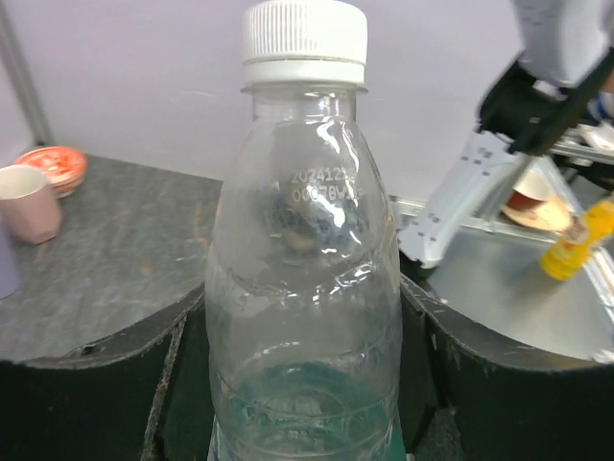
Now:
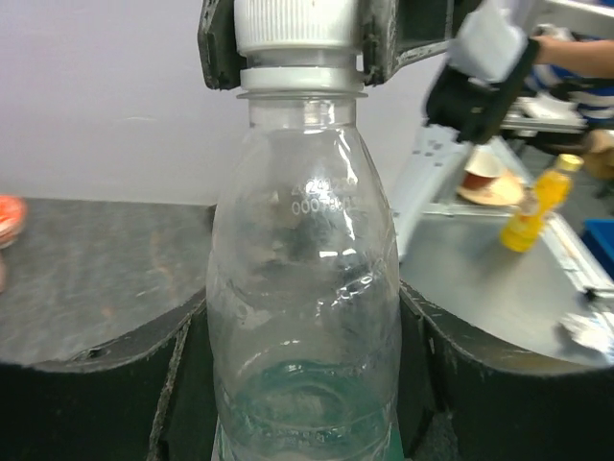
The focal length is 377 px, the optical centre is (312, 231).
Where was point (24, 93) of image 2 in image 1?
[102, 56]
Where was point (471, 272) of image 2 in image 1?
[505, 292]
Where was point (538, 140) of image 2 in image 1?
[592, 172]
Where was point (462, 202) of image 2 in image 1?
[505, 221]
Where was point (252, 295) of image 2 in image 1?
moved
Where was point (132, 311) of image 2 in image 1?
[170, 274]
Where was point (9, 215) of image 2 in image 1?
[70, 168]
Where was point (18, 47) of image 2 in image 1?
[105, 13]
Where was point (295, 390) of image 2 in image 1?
moved
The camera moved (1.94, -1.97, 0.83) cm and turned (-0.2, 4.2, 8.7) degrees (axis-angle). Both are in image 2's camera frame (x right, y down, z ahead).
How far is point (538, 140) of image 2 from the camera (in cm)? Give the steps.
Same point in image 1: (592, 172)
Lens distortion: small
Without the rotation = (592, 172) rotated by (0.2, -4.2, -8.7) degrees = (540, 136)
Parallax in y = 136 - 140 = -4 px, too small to triangulate
Estimated depth ≈ 143.9 cm
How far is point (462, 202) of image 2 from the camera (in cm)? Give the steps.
Same point in image 1: (505, 221)
Lens distortion: small
Without the rotation = (505, 221) rotated by (0.2, -4.2, -8.7) degrees = (468, 194)
Parallax in y = 194 - 202 = -8 px, too small to triangulate
Estimated depth ≈ 90.1 cm
